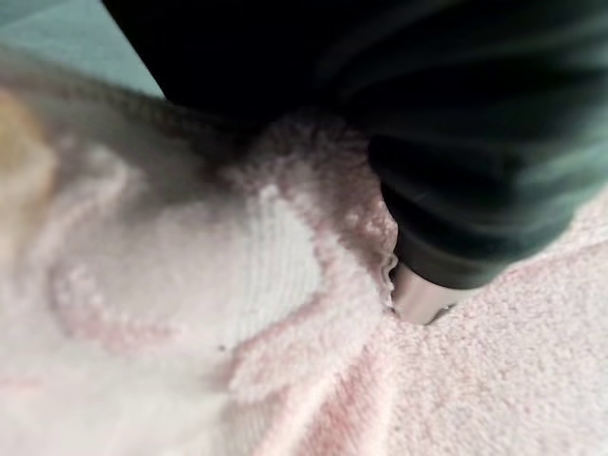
Input: Which one's nearer, point (x=60, y=245) or point (x=371, y=29)?
Output: Point (x=371, y=29)
Input: depth of point (x=49, y=259)
(Unit: centimetres) No need to be exact. Spell it out.
Output: Nine centimetres
Input: What's the distance to point (x=133, y=277) from the camera position? (Unit: centimetres) No need to be exact. Spell it out.
Output: Nine centimetres
Input: If you stretched a string from point (x=371, y=29) straight to point (x=44, y=298), how long would it be? (Unit: centimetres) No need to be exact. Spell it out.
Output: Twelve centimetres
